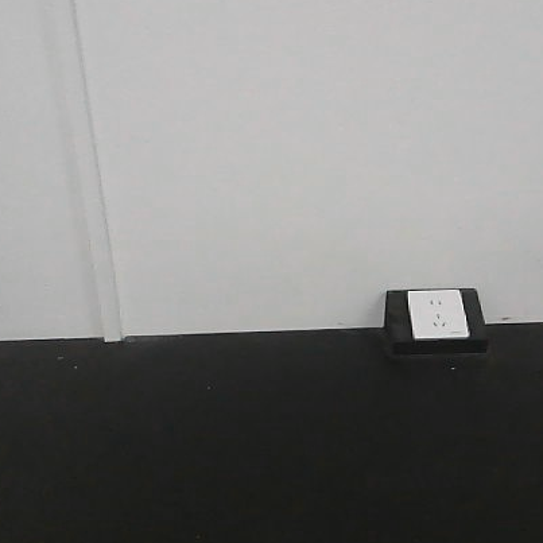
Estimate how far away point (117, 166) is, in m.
0.953
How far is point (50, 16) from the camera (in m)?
0.861
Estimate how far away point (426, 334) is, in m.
1.002
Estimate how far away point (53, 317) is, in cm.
105.1
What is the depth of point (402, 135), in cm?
96.1
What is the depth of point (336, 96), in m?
0.928
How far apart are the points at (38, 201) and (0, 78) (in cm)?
17.4
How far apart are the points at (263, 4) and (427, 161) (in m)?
0.316
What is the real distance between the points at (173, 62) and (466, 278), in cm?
54.5
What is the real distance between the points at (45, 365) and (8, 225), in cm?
21.6
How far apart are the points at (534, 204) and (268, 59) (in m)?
0.455
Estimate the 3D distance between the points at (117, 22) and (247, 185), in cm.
27.4
